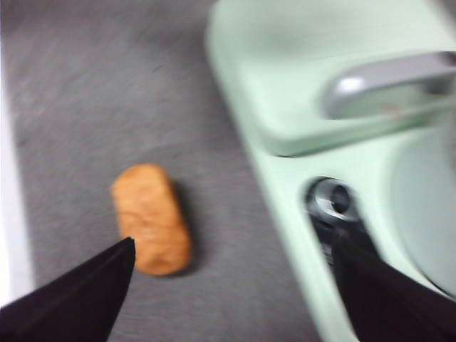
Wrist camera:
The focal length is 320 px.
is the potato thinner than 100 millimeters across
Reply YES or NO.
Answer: YES.
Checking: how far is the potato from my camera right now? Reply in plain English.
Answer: The depth of the potato is 262 millimeters.
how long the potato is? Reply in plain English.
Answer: The real-world length of the potato comes to approximately 97 millimeters.
